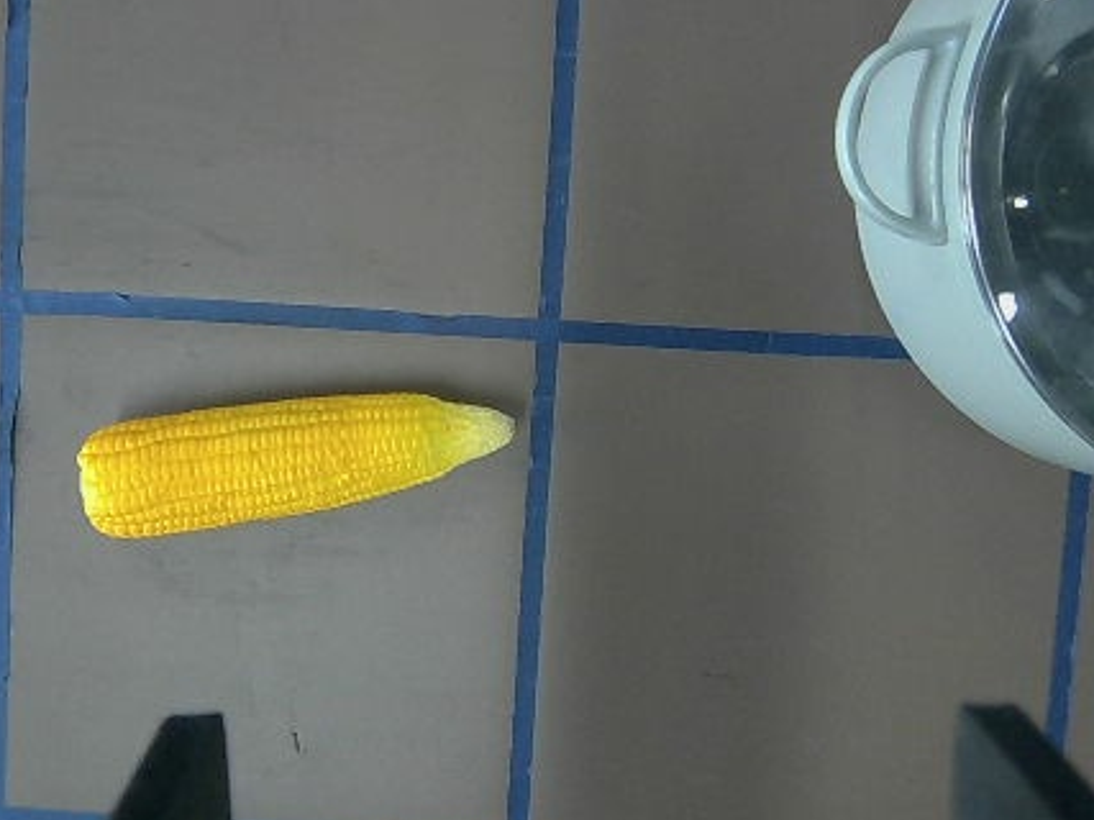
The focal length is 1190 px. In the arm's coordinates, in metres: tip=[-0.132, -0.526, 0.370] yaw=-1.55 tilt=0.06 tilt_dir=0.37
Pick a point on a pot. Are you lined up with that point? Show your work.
Pot: pixel (944, 347)
Going straight down, the gripper lands at: (535, 401)
Gap right in the picture ≈ 0.146 m
Gap up in the picture ≈ 0.031 m
Picture right, in the arm's axes = (cos(yaw), sin(yaw)) = (cos(-1.55), sin(-1.55)) = (0.021, -1.000)
Picture up, in the arm's axes = (-sin(yaw), cos(yaw)) = (1.000, 0.021)
Move = gap right * picture right + gap up * picture up = 0.146 * (0.021, -1.000) + 0.031 * (1.000, 0.021) = (0.034, -0.145) m
Target = tip + move = (-0.132, -0.526) + (0.034, -0.145) = (-0.098, -0.671) m
Distance to move = sqrt(0.034^2 + (-0.145)^2) = 0.149 m
Lined up (within 0.02 m)? 0.149 >= 0.02, so no
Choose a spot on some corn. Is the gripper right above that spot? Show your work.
Corn: pixel (290, 465)
Going straight down, the gripper lands at: (535, 401)
Gap right in the picture ≈ -0.100 m
Gap up in the picture ≈ -0.020 m
Picture right, in the arm's axes = (cos(yaw), sin(yaw)) = (cos(-1.55), sin(-1.55)) = (0.021, -1.000)
Picture up, in the arm's axes = (-sin(yaw), cos(yaw)) = (1.000, 0.021)
Move = gap right * picture right + gap up * picture up = -0.100 * (0.021, -1.000) + (-0.020) * (1.000, 0.021) = (-0.022, 0.100) m
Target = tip + move = (-0.132, -0.526) + (-0.022, 0.100) = (-0.154, -0.426) m
Distance to move = sqrt((-0.022)^2 + 0.100^2) = 0.102 m
Lined up (within 0.02 m)? 0.102 >= 0.02, so no
